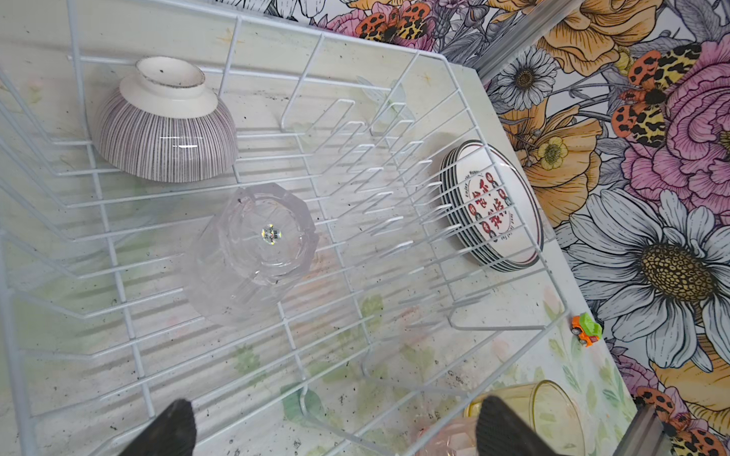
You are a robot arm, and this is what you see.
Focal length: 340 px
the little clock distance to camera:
not visible
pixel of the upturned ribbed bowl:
(x=165, y=139)
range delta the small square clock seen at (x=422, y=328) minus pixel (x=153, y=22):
not in this picture
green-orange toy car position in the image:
(x=585, y=328)
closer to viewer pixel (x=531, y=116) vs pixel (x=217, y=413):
pixel (x=217, y=413)
